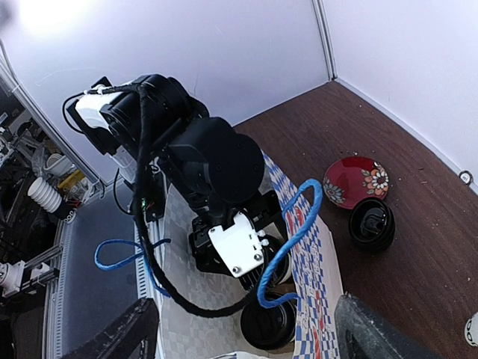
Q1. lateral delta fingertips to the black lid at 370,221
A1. right by 23.6 cm

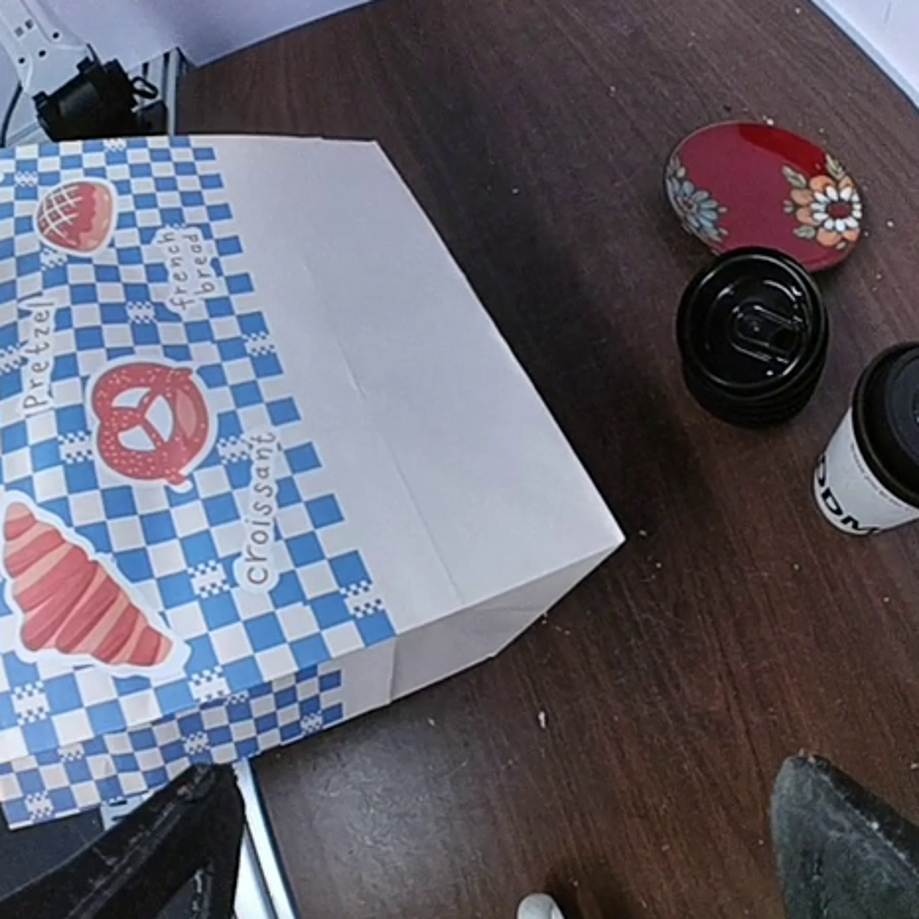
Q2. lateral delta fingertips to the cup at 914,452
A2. right by 19.0 cm

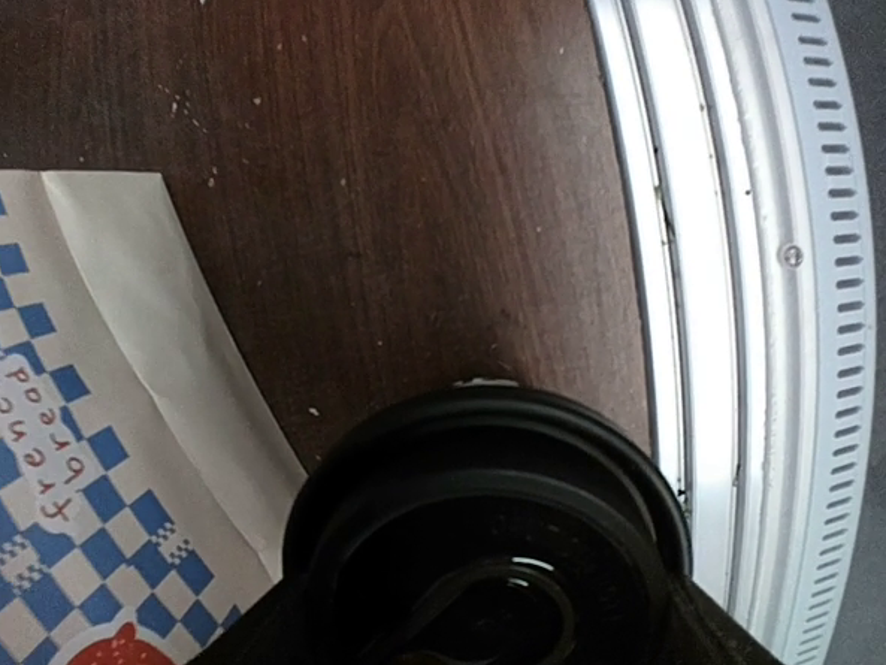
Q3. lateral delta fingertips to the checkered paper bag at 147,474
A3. left by 10.7 cm

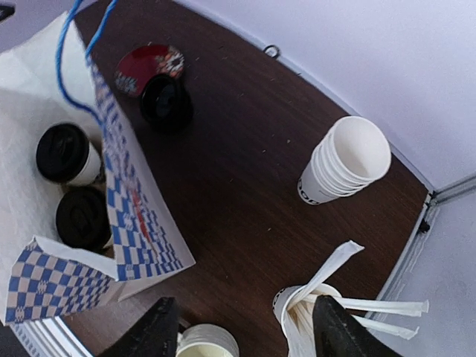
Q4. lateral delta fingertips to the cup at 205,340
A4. left by 4.9 cm

